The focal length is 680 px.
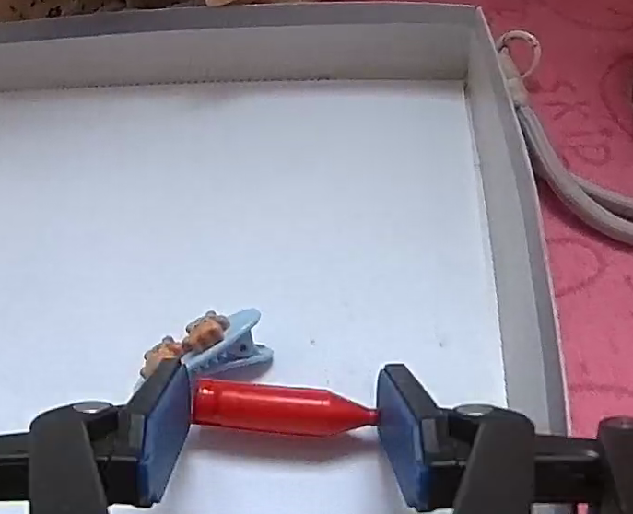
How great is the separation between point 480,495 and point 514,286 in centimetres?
11.3

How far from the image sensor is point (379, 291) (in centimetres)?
20.2

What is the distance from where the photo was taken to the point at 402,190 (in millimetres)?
229

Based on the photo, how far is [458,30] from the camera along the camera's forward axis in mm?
251

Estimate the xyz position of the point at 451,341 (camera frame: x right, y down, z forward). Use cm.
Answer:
(3.8, 2.4, 18.8)

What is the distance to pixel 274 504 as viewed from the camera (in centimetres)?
16.1

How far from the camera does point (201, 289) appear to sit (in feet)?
0.676

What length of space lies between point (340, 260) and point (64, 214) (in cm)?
9.9

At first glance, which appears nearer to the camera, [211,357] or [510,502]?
[510,502]

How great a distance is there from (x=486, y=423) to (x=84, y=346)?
0.443 feet

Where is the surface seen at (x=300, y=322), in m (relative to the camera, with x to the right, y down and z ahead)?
(-0.004, 0.019, 0.197)

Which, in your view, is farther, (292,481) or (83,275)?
(83,275)

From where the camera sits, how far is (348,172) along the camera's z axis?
23.6 cm

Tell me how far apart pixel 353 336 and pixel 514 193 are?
0.061 m

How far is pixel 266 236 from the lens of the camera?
0.219 meters

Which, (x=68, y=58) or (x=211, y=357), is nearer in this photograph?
(x=211, y=357)

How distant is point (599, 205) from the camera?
21.0 cm
